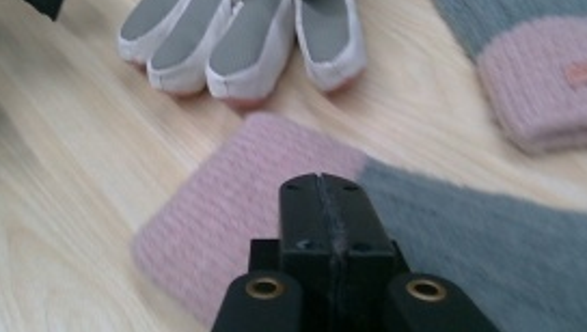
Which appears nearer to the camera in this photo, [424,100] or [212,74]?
[212,74]

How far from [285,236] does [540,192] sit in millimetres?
131

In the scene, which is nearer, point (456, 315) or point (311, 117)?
point (456, 315)

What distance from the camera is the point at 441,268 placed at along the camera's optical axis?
0.146 meters

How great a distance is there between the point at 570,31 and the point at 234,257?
16.0 centimetres

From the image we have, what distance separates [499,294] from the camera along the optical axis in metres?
0.142

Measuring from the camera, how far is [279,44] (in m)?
0.205

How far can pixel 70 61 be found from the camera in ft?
0.812

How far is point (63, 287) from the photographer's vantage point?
16.8cm

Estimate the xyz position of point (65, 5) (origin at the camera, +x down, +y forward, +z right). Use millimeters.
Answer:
(-98, 279, -138)

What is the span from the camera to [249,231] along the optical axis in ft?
0.507

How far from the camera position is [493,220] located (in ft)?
0.512

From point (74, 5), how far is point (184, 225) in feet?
0.636

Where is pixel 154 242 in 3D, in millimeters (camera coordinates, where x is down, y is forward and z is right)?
(26, 156, -47)

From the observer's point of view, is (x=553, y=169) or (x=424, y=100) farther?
(x=424, y=100)

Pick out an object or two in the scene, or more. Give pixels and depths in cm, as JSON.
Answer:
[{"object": "grey palm", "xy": [234, 16], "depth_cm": 21.3}, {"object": "pink cuff", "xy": [229, 212], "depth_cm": 15.9}]

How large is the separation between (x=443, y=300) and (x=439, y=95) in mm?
153

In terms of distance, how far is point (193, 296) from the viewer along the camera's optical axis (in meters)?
0.146
